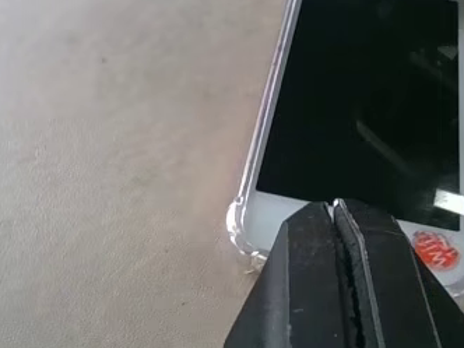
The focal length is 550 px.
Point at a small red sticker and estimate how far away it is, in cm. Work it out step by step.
Position in the image: (436, 250)
Opposite edges: (417, 232), (452, 268)
Size in pixels = √((452 − 417)² + (268 − 232)²) = 50 px
Actual size ≈ 1.2 cm
Depth = focal length × actual size ÷ size in pixels = 550 × 1.2 ÷ 50 = 13.2 cm
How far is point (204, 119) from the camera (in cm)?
15.6
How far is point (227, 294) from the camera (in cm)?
12.9
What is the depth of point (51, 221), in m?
0.136
